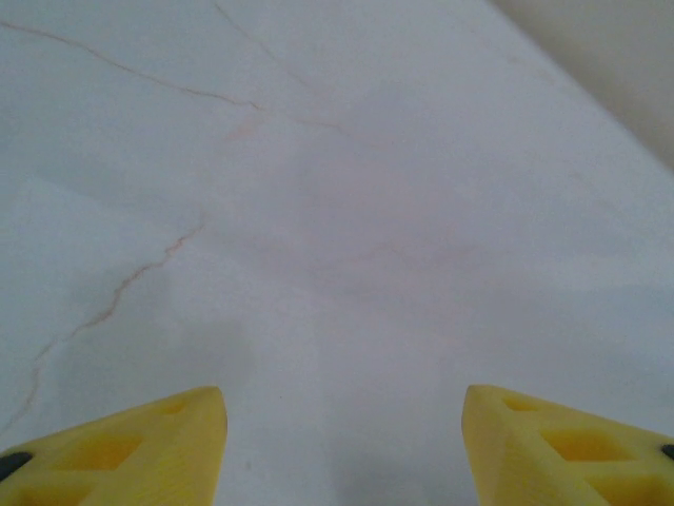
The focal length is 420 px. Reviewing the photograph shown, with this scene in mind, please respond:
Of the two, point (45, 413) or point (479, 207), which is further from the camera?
point (479, 207)

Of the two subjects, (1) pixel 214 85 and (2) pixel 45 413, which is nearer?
(2) pixel 45 413

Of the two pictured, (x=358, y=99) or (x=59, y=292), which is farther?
(x=358, y=99)

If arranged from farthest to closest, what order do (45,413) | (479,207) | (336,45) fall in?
1. (479,207)
2. (336,45)
3. (45,413)

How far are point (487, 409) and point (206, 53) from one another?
7.05 inches

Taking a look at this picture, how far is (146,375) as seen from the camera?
0.161 m

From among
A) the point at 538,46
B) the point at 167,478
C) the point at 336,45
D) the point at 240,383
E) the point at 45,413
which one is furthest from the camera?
the point at 538,46

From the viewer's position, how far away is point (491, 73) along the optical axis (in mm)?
261

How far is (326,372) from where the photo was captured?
0.641ft

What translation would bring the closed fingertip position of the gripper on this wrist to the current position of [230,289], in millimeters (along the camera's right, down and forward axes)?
(-48, -19, 85)

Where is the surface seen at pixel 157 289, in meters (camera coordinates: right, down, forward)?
(-0.072, 0.015, 0.166)

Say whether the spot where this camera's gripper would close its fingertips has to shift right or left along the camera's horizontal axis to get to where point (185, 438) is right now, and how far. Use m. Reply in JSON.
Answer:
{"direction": "left", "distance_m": 0.028}

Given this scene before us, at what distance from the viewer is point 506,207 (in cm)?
25.7

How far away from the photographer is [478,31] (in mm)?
259

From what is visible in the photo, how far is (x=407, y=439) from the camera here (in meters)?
0.212

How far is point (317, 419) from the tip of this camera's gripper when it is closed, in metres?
0.107

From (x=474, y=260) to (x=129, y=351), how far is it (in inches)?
7.24

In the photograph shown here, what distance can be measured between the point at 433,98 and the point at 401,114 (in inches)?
1.04

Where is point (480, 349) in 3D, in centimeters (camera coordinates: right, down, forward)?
(8.3, 5.6, 23.9)

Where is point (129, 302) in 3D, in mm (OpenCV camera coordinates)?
(-81, 19, 161)

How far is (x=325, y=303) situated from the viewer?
19.8 centimetres

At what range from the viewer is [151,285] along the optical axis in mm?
165

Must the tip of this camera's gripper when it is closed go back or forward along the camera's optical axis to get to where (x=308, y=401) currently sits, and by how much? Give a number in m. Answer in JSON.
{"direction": "forward", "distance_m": 0.096}

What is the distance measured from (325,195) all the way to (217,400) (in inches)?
5.11

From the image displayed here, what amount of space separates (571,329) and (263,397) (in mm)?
212

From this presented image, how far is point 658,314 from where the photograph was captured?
324mm
